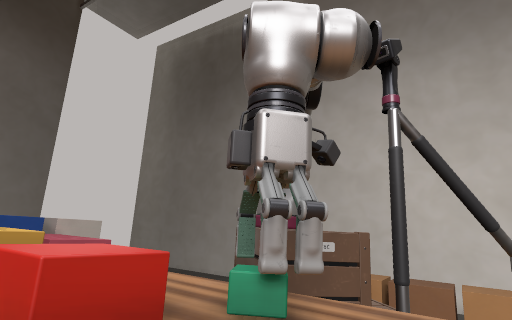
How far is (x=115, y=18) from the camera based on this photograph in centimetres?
716.0

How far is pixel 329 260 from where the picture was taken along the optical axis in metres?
0.731

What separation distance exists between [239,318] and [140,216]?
7642mm

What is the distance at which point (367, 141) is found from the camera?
4.751m

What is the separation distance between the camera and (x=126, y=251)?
0.708 ft

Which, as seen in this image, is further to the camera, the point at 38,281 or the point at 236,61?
the point at 236,61

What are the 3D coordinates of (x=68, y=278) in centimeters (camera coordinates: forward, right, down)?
(17.4, -10.5, 6.7)

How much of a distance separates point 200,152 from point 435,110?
4.414 m

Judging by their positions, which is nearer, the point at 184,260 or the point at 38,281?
the point at 38,281

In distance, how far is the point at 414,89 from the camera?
4.539m

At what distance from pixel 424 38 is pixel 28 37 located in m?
6.741

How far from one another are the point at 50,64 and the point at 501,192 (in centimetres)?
755.0

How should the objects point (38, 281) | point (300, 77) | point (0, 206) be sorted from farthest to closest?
point (0, 206) → point (300, 77) → point (38, 281)

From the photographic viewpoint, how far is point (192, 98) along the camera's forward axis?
282.80 inches

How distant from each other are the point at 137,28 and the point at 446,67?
261.48 inches

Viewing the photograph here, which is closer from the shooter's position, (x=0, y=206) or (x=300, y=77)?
(x=300, y=77)

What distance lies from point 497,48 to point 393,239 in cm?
464.2

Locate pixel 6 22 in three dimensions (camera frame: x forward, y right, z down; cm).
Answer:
(535.8, -432.2, -238.2)

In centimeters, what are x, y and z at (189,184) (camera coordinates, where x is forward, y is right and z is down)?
(663.6, -142.7, 52.6)

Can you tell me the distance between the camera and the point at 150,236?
22.812 feet

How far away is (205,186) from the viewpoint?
6.372 metres

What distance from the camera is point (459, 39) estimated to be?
14.282 ft

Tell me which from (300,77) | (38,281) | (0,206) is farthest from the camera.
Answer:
(0,206)
